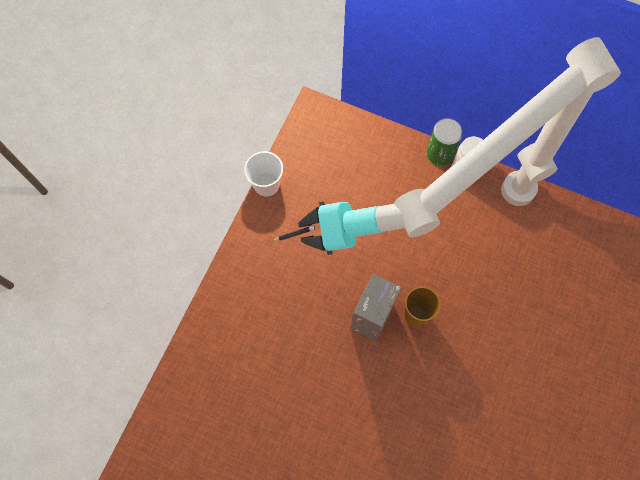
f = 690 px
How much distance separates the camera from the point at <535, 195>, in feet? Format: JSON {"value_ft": 5.3}
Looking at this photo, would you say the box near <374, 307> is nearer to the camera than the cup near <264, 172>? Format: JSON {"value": true}
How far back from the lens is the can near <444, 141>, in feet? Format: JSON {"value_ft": 5.1}
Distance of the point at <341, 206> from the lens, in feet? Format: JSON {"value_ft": 4.2}
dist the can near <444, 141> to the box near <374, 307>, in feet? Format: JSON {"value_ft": 1.4}
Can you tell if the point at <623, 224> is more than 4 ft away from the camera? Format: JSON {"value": true}
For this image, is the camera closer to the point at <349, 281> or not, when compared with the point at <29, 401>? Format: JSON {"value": true}
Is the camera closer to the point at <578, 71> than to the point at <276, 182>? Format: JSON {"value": true}
